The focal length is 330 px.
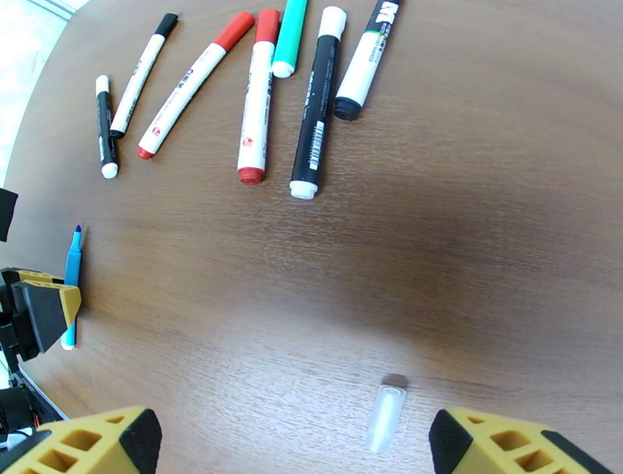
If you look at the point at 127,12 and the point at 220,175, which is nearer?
the point at 220,175

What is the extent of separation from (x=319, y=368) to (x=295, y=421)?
39 millimetres

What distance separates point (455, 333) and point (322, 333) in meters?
0.074

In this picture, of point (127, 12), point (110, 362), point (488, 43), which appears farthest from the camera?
point (127, 12)

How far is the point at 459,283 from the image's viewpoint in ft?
0.521

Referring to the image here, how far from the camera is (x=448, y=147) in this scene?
16.3 centimetres

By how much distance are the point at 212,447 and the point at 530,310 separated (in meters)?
0.224

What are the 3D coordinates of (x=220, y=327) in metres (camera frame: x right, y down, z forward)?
(-0.053, 0.041, 0.204)

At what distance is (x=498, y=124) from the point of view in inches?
6.00

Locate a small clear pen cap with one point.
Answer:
(385, 417)

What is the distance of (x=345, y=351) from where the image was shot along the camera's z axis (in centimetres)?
17.7

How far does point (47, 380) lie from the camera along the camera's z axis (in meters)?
0.290

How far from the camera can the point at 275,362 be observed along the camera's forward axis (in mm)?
190

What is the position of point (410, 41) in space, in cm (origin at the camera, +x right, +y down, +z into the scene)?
(7.1, -14.6, 17.1)

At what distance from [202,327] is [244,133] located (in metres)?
0.126

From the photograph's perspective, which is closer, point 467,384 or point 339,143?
point 467,384

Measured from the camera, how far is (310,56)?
19.3 cm

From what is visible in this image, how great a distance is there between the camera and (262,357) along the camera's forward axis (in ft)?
0.634
